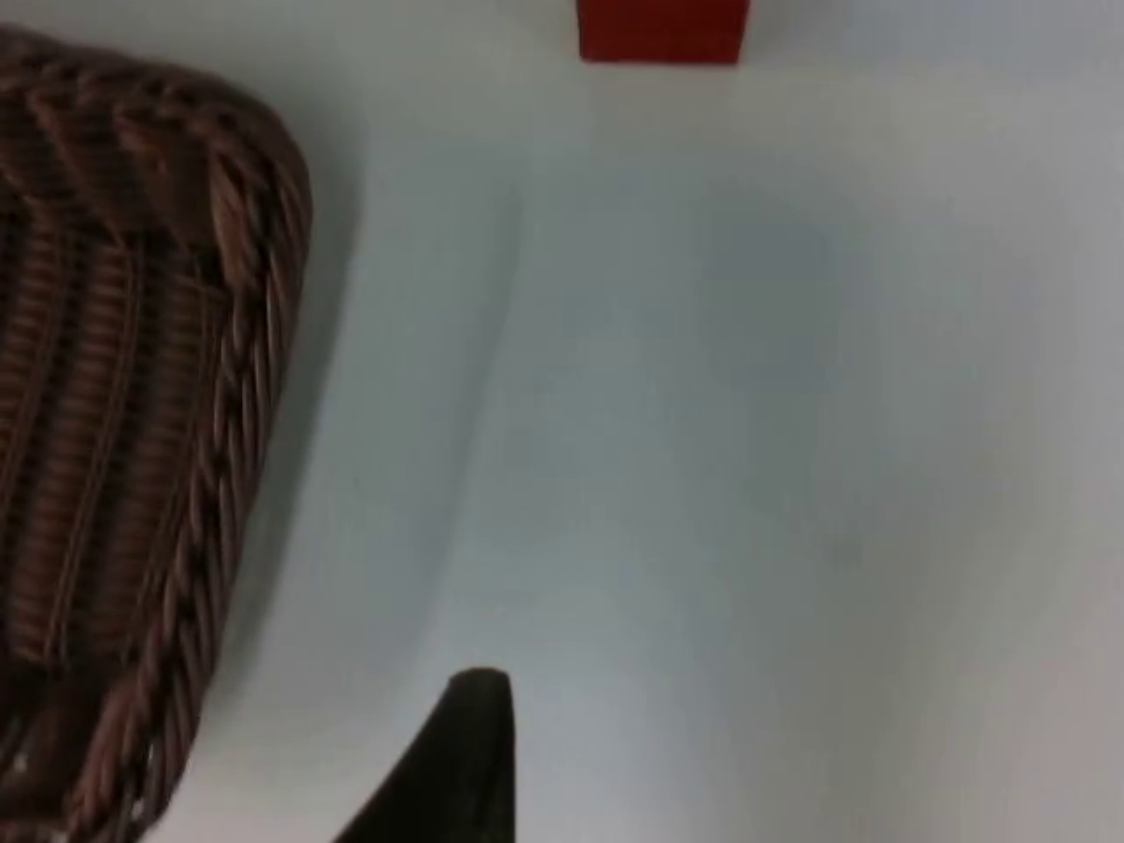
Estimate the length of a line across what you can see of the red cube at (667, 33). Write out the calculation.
True span ~ 4.7 cm
Endpoints: (578, 33), (743, 33)
Apparent span = 743 - 578 = 165 px
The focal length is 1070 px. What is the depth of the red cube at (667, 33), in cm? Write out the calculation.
Distance = focal length * true span / apparent span = 1070 * 4.7 / 165 = 30.5 cm
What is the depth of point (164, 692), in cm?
25.3
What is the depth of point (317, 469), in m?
0.318
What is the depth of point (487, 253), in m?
0.323
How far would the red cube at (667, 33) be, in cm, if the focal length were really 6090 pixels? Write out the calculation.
Distance = focal length * true span / apparent span = 6090 * 4.7 / 165 = 173.5 cm
